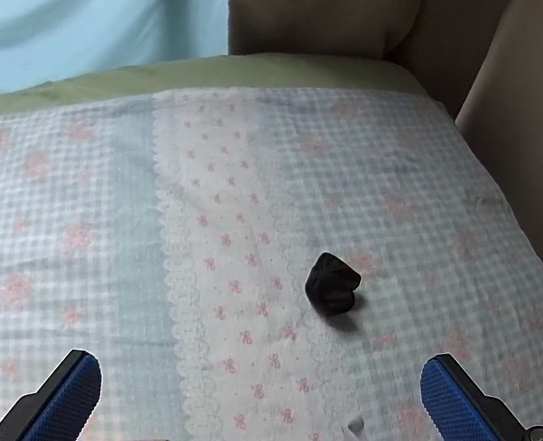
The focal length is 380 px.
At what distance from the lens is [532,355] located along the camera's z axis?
40.2 cm

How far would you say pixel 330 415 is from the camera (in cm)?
35.9

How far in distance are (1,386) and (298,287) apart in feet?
1.238

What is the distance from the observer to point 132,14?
0.786 m

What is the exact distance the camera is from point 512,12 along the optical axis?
60.8cm

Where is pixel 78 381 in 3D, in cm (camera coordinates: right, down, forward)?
(-5.5, 4.5, 9.1)

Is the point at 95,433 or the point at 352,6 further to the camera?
the point at 352,6

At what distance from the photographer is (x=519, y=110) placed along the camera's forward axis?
2.185 ft

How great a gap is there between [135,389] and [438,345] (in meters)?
0.350

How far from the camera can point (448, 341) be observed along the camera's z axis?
41.4 cm

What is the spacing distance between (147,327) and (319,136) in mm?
380

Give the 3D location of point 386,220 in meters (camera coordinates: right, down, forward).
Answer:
(0.158, -0.001, 0.510)

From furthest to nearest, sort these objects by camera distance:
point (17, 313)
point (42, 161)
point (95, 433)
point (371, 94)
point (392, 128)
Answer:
point (371, 94) > point (392, 128) > point (42, 161) > point (17, 313) > point (95, 433)

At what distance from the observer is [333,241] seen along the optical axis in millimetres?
483

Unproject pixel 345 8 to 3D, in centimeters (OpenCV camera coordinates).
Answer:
(14.5, -41.8, 66.0)

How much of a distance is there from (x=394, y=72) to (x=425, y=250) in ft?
1.478

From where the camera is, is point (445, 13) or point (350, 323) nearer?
point (350, 323)

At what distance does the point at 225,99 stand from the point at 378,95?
282mm

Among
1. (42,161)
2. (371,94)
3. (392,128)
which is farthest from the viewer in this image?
(371,94)

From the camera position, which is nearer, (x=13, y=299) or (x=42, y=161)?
(x=13, y=299)

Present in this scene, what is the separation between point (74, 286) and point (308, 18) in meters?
0.635

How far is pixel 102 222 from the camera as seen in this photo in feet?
1.532

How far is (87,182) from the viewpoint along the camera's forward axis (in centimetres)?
50.1
